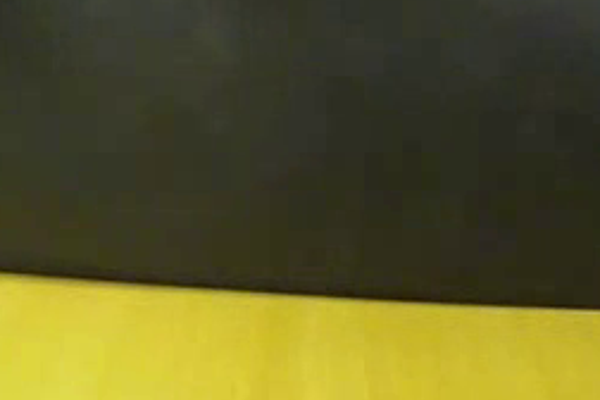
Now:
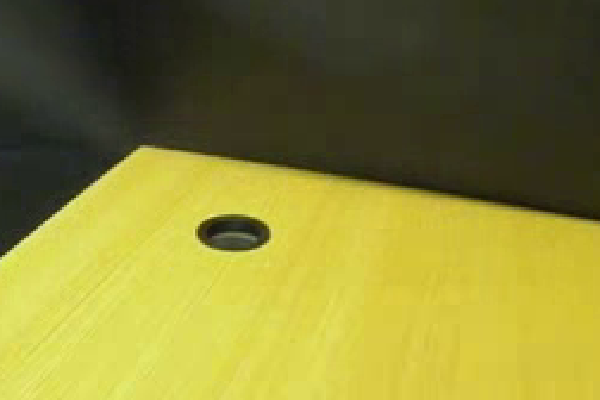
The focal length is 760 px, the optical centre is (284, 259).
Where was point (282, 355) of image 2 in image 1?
out of view
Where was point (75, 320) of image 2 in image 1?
out of view
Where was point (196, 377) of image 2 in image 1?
out of view
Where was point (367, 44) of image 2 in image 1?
out of view
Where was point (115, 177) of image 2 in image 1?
out of view
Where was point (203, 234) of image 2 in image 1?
out of view
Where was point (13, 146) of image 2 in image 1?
out of view
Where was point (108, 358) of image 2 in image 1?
out of view
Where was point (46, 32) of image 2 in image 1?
out of view
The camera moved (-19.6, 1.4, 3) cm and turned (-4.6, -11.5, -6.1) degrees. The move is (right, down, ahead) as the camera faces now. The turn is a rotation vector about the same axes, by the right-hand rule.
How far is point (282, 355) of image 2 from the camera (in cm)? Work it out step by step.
Match in image 1: out of view, so can't triangulate
Depth by eye ~ 43.7 cm
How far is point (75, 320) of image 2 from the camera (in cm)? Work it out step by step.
Match in image 1: out of view, so can't triangulate
Depth by eye ~ 45.1 cm
